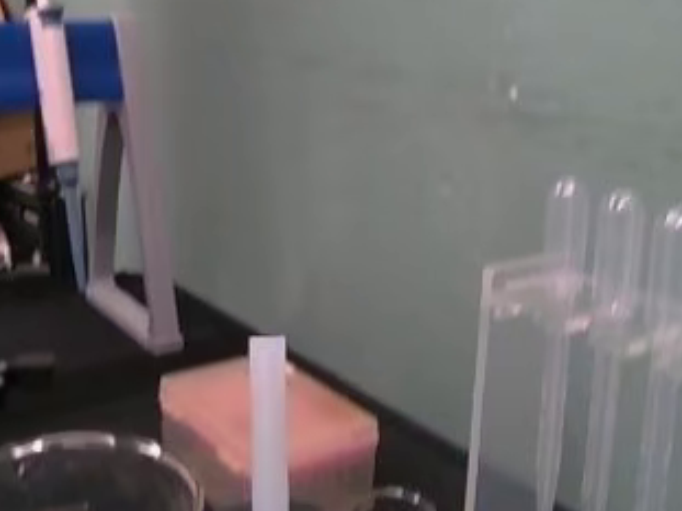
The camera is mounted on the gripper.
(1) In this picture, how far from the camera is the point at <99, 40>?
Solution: 68.1cm.
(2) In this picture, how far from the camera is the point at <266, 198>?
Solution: 125.9cm.
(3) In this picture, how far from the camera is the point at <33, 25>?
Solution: 62.5cm.
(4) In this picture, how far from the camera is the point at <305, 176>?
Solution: 117.0cm.
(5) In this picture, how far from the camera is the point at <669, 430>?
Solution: 28.9cm.
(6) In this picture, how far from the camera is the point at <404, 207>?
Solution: 101.4cm.
